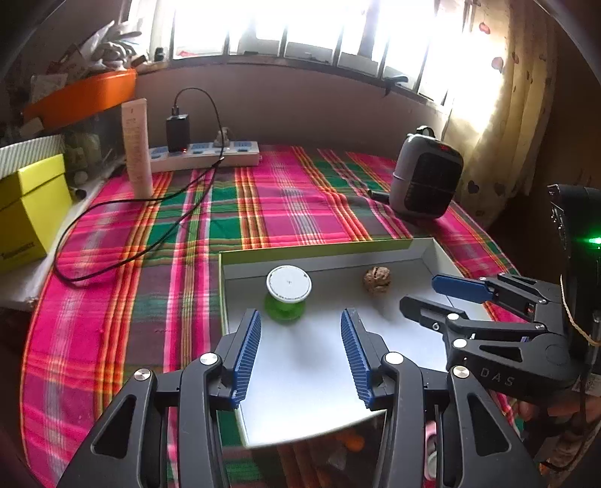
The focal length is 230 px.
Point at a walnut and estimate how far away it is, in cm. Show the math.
Position in the image: (376, 280)
Edges: (376, 266), (376, 293)
Size in the image = 293 - 266 = 27 px
Real size: about 2.5 cm
Depth = focal length * real size / size in the image = 230 * 2.5 / 27 = 21.3 cm
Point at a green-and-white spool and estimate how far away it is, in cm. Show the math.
Position in the image: (289, 283)
Edges: (286, 321), (290, 265)
Size in the image = sqrt((290 - 286)^2 + (321 - 265)^2) = 56 px
Real size: about 4.6 cm
Depth = focal length * real size / size in the image = 230 * 4.6 / 56 = 18.9 cm
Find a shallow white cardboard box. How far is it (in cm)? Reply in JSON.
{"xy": [301, 388], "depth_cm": 14.6}
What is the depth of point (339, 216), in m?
0.312
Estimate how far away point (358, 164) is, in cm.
48.8
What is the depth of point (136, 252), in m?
0.206
